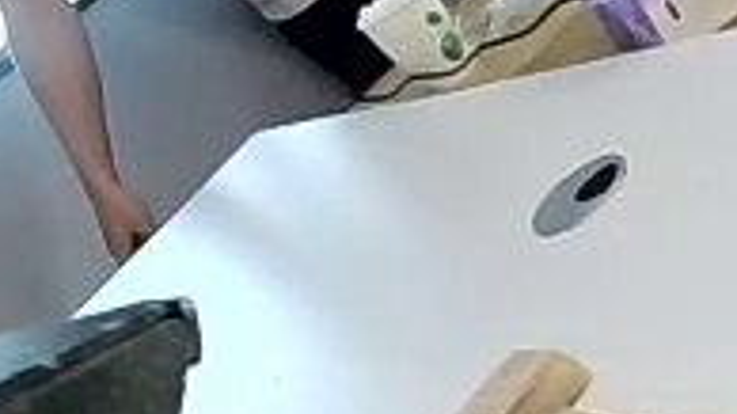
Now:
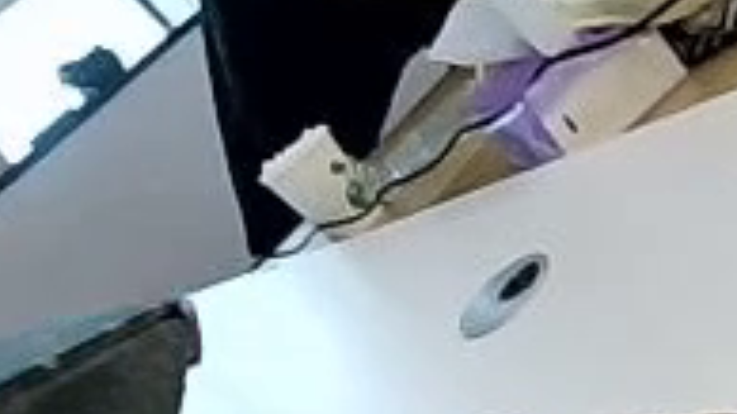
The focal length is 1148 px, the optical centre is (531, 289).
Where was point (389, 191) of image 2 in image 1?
[484, 50]
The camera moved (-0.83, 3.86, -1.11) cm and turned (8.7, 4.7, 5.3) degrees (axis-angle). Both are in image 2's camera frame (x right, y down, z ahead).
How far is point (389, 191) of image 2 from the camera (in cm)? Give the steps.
Match in image 1: (484, 50)
Lens distortion: small
Without the rotation = (484, 50) rotated by (-8.7, -4.7, -5.3) degrees = (377, 236)
Parallax in y = 236 - 191 = 45 px
Pixels from centre = 236 - 289 = -53 px
Depth = (focal length * move down - pixels from centre * move ahead) / parallax = (1148 * 3.86 - (-53) * (-1.11)) / 45 = (4431.28 - 58.83) / 45 = 4372.45 / 45 = 97.2 cm
